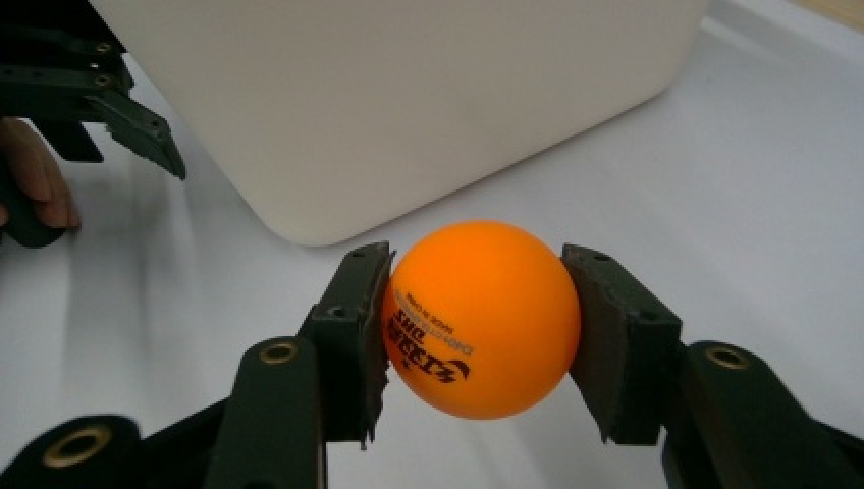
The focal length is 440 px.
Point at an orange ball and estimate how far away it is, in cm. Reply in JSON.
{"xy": [481, 320], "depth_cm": 6.2}
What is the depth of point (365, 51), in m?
0.14
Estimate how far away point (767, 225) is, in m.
0.20
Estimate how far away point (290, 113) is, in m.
0.15
